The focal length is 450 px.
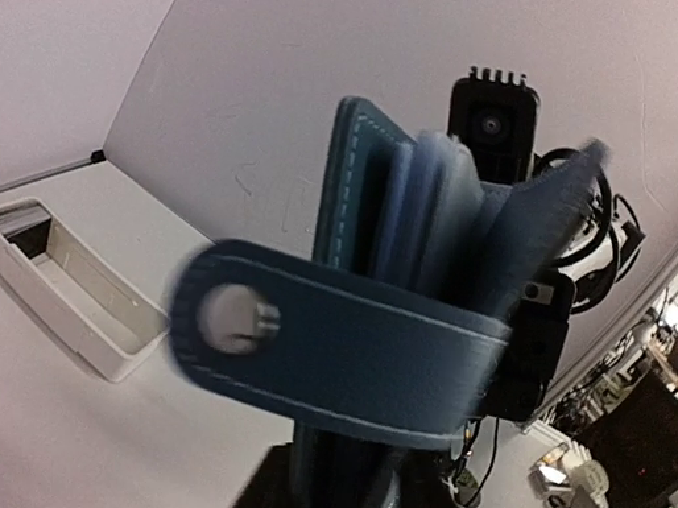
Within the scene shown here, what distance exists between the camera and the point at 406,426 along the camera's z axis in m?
0.064

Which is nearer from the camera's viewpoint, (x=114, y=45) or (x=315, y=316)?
(x=315, y=316)

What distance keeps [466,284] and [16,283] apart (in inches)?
21.07

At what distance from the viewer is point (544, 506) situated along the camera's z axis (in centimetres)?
68.0

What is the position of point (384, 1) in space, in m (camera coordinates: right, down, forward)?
(0.073, -0.407, 0.649)

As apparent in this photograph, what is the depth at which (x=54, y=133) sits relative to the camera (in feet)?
2.094

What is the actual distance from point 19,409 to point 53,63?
0.477m

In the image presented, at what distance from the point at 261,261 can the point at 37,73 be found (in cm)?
66.5

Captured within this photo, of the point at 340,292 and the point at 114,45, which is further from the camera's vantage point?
the point at 114,45

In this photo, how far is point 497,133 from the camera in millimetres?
168

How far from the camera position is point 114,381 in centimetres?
44.9

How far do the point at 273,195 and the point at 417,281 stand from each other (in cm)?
74.2

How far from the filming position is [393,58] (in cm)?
68.0

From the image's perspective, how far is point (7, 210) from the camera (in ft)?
1.479

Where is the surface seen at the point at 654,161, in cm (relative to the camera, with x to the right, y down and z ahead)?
(56.3, -15.8, 65.4)

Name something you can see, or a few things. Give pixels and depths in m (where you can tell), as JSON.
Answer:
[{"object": "card holder", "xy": [371, 345], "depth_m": 0.061}, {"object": "tray", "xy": [75, 293]}]

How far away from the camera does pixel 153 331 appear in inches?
19.92

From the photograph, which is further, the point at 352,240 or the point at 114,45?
the point at 114,45
